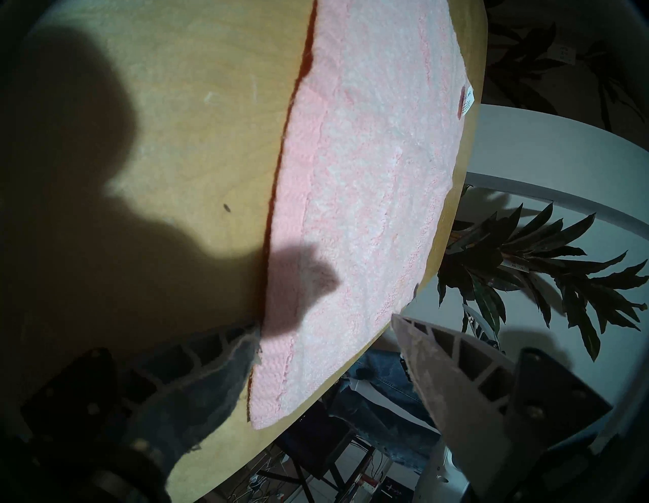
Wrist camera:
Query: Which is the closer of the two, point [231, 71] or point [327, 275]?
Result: point [231, 71]
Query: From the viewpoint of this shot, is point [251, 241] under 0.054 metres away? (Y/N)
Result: N
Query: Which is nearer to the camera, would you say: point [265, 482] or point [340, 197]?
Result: point [340, 197]
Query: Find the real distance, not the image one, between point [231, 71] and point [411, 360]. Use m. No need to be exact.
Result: 0.12 metres
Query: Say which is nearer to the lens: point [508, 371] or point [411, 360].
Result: point [508, 371]
